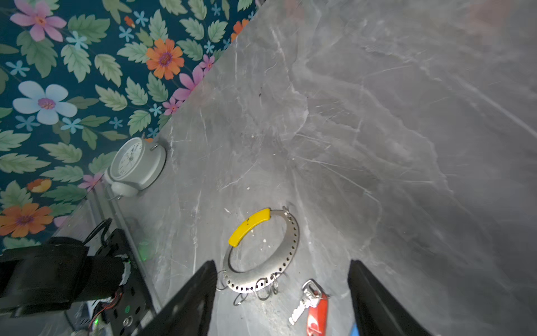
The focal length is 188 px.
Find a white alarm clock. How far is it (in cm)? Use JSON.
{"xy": [136, 162], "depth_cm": 40.9}
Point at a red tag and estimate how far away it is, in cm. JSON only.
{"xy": [318, 313], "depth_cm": 22.3}
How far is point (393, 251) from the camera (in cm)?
22.2
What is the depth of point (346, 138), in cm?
30.4
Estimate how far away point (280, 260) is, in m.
0.265
